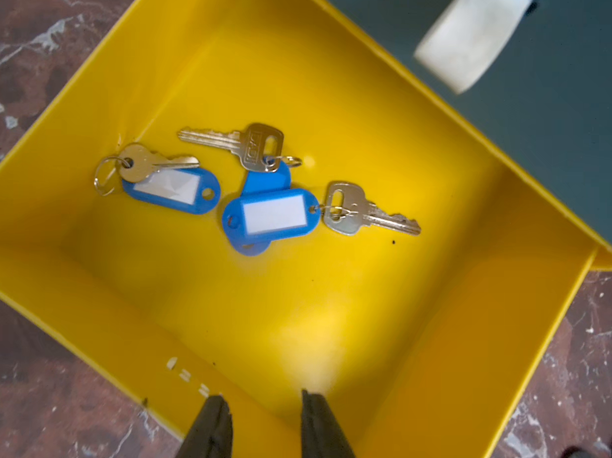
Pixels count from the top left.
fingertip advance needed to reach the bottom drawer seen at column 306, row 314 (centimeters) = 7
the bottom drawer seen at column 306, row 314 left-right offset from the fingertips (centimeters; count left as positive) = -2
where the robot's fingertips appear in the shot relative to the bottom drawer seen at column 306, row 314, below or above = below
